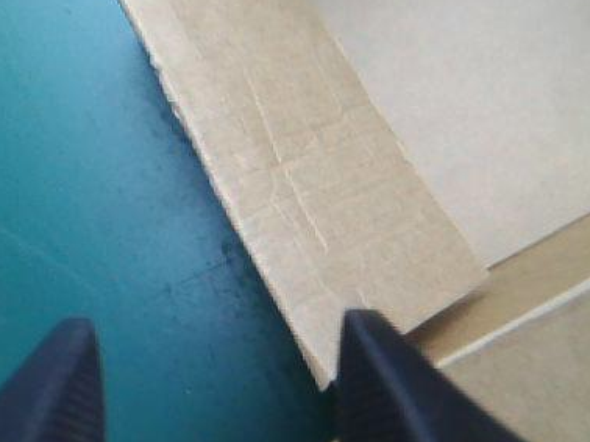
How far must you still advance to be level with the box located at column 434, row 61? Approximately 228mm
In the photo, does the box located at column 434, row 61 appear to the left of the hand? Nope
